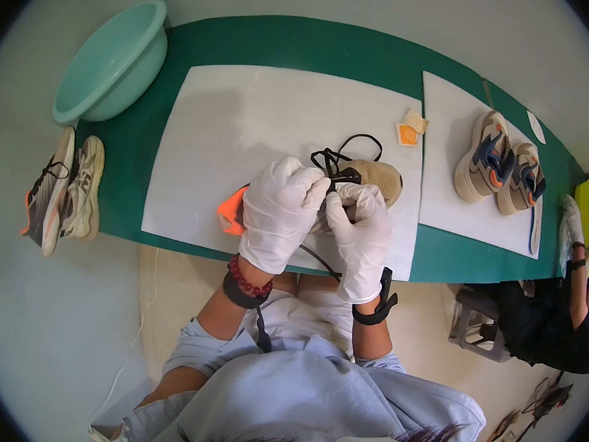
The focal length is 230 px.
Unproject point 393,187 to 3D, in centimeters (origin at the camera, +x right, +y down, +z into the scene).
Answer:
(14.3, -4.8, 30.5)

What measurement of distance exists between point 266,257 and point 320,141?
23.4 centimetres

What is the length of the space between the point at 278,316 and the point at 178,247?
0.266 metres

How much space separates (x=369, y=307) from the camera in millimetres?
295

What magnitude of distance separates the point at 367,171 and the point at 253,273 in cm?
20.9

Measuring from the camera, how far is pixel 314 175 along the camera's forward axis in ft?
0.853

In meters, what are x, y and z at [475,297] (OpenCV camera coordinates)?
(0.928, 0.395, 0.840)

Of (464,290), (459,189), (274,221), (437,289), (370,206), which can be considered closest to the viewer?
(274,221)

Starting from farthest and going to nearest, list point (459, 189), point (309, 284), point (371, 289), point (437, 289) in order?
1. point (437, 289)
2. point (309, 284)
3. point (459, 189)
4. point (371, 289)

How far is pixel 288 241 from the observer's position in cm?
24.4

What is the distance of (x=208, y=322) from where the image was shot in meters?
0.287

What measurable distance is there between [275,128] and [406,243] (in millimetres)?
311

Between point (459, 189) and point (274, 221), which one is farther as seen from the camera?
point (459, 189)

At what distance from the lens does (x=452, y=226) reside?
37.0 cm

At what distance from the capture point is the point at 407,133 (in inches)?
14.70

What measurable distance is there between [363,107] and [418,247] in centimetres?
28.4

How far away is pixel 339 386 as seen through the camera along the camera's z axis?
0.213 meters

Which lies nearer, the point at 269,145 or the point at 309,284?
the point at 269,145

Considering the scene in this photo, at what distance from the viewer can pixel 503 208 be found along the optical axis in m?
0.348

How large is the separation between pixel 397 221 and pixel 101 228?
0.628 metres

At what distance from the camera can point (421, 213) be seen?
0.372m

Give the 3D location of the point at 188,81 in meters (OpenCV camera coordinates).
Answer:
(-0.231, -0.301, 0.381)

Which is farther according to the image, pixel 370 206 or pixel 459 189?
pixel 459 189
